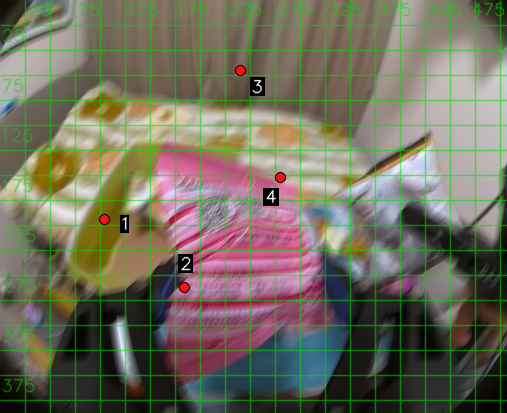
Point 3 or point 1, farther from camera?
Point 3.

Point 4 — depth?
Around 81.9 centimetres.

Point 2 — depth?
Around 7.1 centimetres.

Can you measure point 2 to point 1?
Around 31.8 centimetres.

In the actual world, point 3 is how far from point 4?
Around 80.8 centimetres.

